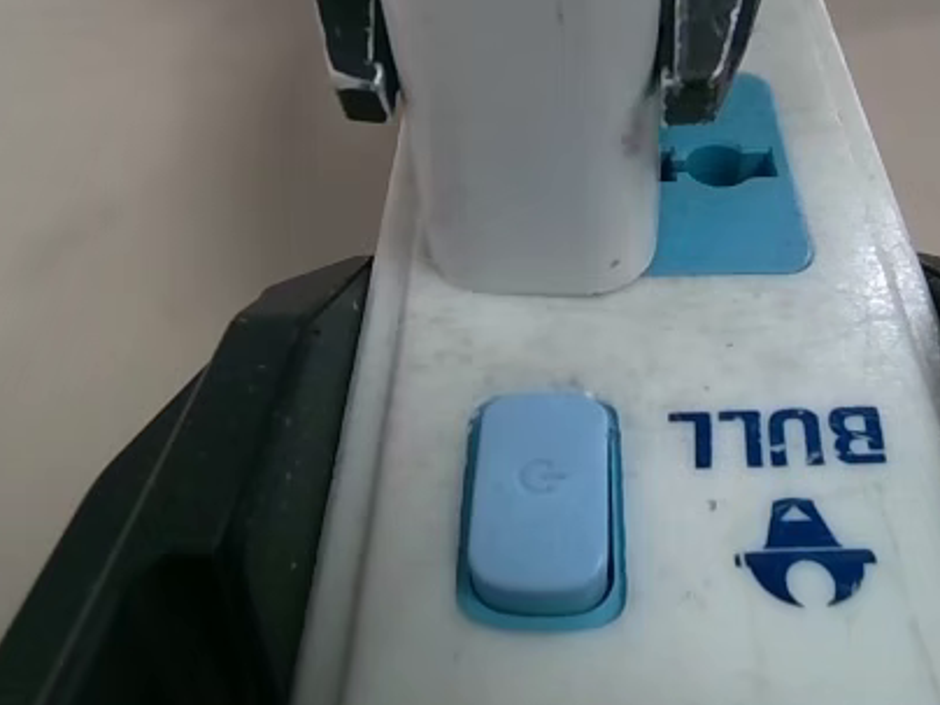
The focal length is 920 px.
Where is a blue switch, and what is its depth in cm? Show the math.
Location: (538, 508)
Opposite edges: (539, 394), (539, 617)
Span in the image = 617 - 394 = 223 px
True span ≈ 1.8 cm
Distance = focal length * true span / span in the image = 920 * 1.8 / 223 = 7.4 cm
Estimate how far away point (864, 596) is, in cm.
7.0
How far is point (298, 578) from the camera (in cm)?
7.0
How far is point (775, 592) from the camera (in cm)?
7.1
